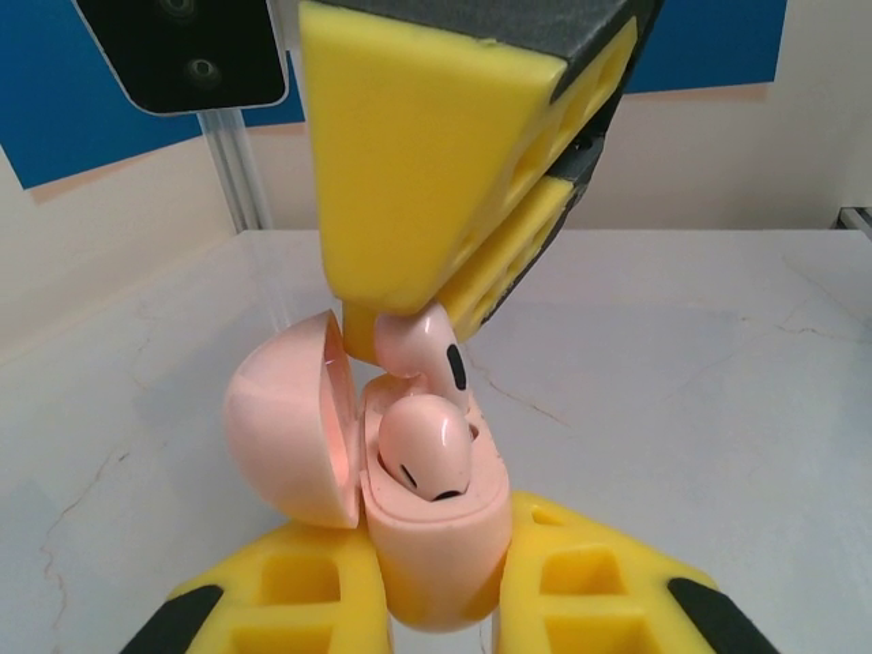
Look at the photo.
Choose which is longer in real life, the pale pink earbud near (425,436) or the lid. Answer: The lid.
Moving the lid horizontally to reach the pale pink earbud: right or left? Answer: Right.
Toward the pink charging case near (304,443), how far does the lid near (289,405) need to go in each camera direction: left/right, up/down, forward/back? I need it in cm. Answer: Right by 0.2 cm, down by 0.4 cm and back by 0.2 cm.
